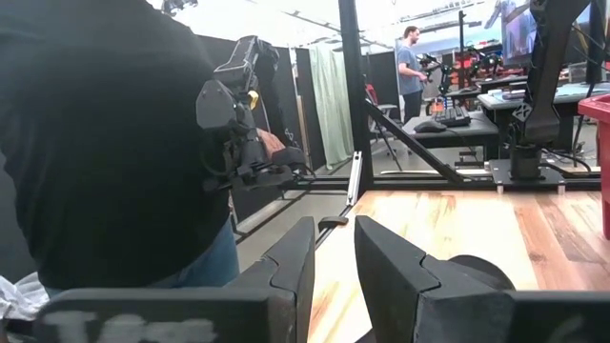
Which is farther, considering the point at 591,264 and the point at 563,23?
the point at 563,23

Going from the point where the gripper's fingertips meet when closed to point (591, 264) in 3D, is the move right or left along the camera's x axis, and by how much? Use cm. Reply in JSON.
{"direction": "right", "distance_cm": 36.7}

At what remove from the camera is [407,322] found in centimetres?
6.4

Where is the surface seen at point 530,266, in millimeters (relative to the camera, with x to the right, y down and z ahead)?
(309, 130, 422)

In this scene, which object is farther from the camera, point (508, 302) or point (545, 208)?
point (545, 208)

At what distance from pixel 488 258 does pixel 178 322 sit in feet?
1.70

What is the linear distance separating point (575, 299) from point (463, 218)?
62.2 centimetres

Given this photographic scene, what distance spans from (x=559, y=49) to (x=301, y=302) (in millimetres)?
701

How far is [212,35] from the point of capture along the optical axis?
3.00m

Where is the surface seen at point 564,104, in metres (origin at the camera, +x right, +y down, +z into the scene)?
(0.838, -0.222, 0.993)

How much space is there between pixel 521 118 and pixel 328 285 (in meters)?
0.52

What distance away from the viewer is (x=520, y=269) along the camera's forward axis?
421mm

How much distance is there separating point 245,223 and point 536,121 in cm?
286.8

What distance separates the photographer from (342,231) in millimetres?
616

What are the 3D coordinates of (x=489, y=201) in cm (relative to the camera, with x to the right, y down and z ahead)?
(38.6, 6.1, 64.9)

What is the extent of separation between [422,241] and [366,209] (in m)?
0.19

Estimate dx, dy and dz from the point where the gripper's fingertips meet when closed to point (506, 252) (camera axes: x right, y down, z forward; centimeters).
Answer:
(29.1, 10.3, 35.4)

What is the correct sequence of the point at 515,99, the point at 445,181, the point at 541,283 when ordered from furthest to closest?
1. the point at 515,99
2. the point at 445,181
3. the point at 541,283

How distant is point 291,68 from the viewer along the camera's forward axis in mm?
3710

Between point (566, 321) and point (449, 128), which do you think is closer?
point (566, 321)

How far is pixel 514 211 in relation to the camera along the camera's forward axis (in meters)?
0.58

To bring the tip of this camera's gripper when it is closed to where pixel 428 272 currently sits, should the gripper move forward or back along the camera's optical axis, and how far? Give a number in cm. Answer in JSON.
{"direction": "back", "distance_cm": 4.4}

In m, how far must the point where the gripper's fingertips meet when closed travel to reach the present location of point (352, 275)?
0.38

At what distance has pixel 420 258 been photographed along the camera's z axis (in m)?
0.07

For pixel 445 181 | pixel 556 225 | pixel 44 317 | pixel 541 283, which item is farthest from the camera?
pixel 445 181

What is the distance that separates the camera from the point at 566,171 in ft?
2.23

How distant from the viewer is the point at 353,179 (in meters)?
0.78
